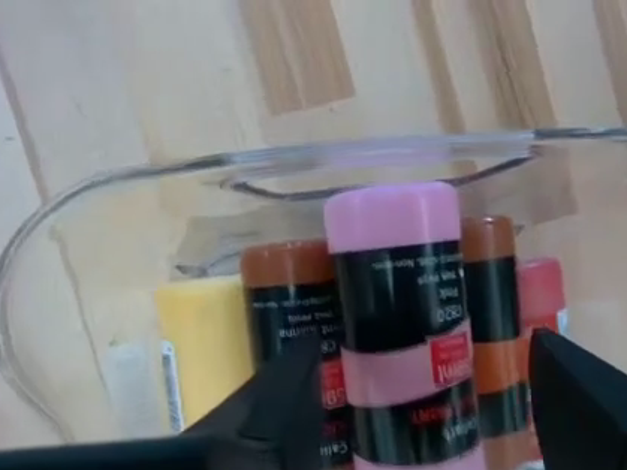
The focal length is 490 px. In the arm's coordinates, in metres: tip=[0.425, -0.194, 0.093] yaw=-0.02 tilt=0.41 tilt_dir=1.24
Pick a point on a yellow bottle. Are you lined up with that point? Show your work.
Yellow bottle: at (201, 307)
Going straight down, the gripper lands at: (423, 358)
Offset right in the picture ≈ -0.060 m
Offset up in the picture ≈ 0.010 m
Picture right, in the arm's axes = (cos(yaw), sin(yaw)) = (cos(-0.02), sin(-0.02)) = (1.000, -0.020)
Picture up, in the arm's axes = (-sin(yaw), cos(yaw)) = (0.020, 1.000)
Move = offset right × picture right + offset up × picture up = -0.060 × (1.000, -0.020) + 0.010 × (0.020, 1.000) = (-0.060, 0.011) m
Target = tip + move = (0.425, -0.194) + (-0.060, 0.011) = (0.365, -0.183) m
Distance to move = √((-0.060)² + 0.011²) = 0.061 m
Lined up (within 0.02 m)? 0.061 ≥ 0.02, so no
